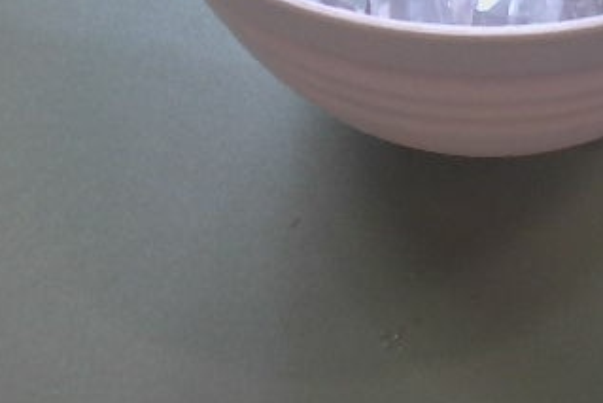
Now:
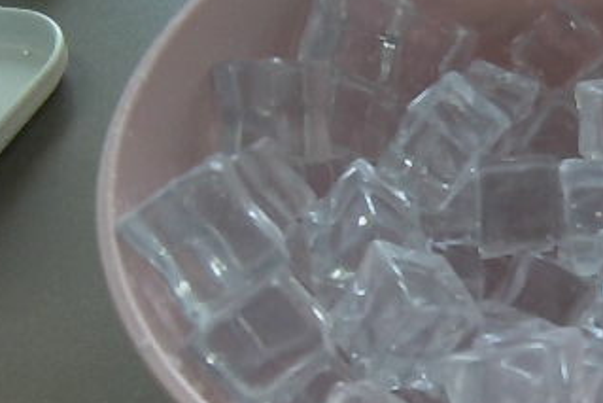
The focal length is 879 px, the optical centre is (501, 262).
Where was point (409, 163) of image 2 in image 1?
out of view
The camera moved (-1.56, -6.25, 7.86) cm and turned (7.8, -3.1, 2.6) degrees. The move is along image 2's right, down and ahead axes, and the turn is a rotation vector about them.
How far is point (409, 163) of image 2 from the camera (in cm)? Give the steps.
In image 1: out of view, so can't triangulate
Depth by eye ≈ 21.3 cm
